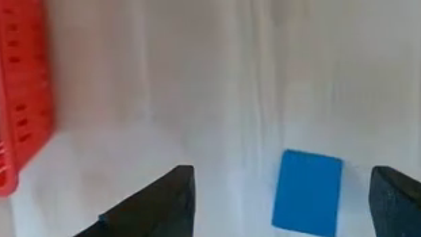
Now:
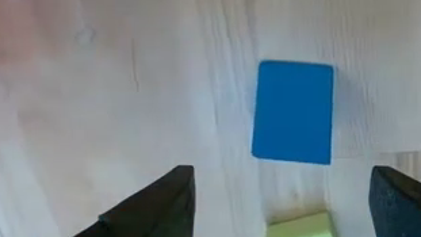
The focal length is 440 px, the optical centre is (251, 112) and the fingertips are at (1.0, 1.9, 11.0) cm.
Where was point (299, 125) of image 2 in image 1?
[311, 203]
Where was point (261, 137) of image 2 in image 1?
[280, 209]
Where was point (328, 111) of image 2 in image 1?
[335, 194]
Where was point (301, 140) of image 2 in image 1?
[312, 214]
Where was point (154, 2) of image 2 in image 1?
[207, 97]
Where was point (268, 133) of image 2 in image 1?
[286, 206]
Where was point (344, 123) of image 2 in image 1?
[348, 209]
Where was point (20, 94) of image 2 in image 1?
[86, 158]
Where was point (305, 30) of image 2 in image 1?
[321, 129]
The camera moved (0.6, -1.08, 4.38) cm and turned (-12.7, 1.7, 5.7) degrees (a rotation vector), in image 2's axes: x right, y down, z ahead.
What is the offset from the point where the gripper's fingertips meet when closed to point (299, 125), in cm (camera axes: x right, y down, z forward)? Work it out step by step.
In image 1: (311, 203)
Lens distortion: small
With the camera's turn undone = (311, 203) rotated by (12.7, -1.7, -5.7) degrees = (300, 99)
Disparity in y = 99 − 125 = -26 px
Pixels from centre = 99 − 112 = -13 px
Depth = (focal length × move down − pixels from centre × move ahead) / disparity = (440 × (-1.08) − (-13) × 4.38) / (-26) = (-475.2 − (-56.94)) / (-26) = -418.26 / (-26) = 16.1 cm
Right of the camera = (x − centre x) × depth / focal length = (299 − 251) × 16.1 / 440 = 1.8 cm
Down from the camera = (y − centre y) × depth / focal length = (125 − 112) × 16.1 / 440 = 0.5 cm
Offset = (right, down, depth) − fingertips = (1.8, 0.5, 16.1) − (1.0, 1.9, 11.0) = (0.8, -1.4, 5.1) cm
Between the fingers? no
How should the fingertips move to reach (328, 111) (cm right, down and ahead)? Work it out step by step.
In image 1: (335, 194)
Lens distortion: small
With the camera's turn undone = (335, 194) rotated by (12.7, -1.7, -5.7) degrees = (323, 88)
Disparity in y = 88 − 111 = -23 px
Pixels from centre = 88 − 112 = -24 px
Depth = (focal length × move down − pixels from centre × move ahead) / disparity = (440 × (-1.08) − (-24) × 4.38) / (-23) = (-475.2 − (-105.12)) / (-23) = -370.08 / (-23) = 16.1 cm
Right of the camera = (x − centre x) × depth / focal length = (328 − 251) × 16.1 / 440 = 2.8 cm
Down from the camera = (y − centre y) × depth / focal length = (111 − 112) × 16.1 / 440 = 0.0 cm
Offset = (right, down, depth) − fingertips = (2.8, 0.0, 16.1) − (1.0, 1.9, 11.0) = (1.8, -1.9, 5.1) cm
Between the fingers? no
